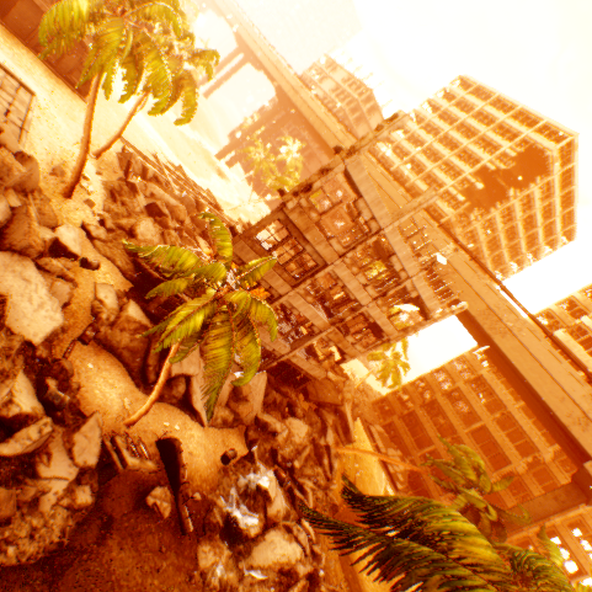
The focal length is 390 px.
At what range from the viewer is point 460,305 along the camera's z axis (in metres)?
29.2

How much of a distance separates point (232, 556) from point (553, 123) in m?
66.3

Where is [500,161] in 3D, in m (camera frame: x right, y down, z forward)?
(31.90, -21.40, 65.25)

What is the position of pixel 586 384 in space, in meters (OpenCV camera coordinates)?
(19.91, 6.07, 29.69)

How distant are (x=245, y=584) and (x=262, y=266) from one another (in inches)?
491

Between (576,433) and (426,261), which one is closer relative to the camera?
(426,261)

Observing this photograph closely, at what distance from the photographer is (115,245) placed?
2110cm

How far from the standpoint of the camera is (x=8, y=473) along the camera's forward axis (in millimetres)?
10140

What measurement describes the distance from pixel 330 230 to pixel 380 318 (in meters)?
44.7

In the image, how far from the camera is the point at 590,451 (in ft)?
92.6

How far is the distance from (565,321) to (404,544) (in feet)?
185

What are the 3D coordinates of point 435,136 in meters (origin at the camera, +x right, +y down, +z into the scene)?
(24.69, -29.08, 73.15)

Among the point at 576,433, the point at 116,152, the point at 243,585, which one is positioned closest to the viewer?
the point at 243,585

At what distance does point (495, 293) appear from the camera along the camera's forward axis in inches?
1396

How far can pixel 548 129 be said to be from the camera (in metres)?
60.0

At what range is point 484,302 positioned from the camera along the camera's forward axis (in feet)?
117

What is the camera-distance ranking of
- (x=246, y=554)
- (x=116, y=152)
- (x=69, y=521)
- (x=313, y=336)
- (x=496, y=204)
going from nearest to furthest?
(x=69, y=521) → (x=246, y=554) → (x=313, y=336) → (x=116, y=152) → (x=496, y=204)

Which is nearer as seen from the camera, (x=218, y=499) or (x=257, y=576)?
(x=257, y=576)

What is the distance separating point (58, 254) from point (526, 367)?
3278 cm

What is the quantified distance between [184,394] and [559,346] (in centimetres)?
2802

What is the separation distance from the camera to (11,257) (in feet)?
43.3

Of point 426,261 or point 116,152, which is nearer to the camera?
point 426,261

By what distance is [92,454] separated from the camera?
12506mm
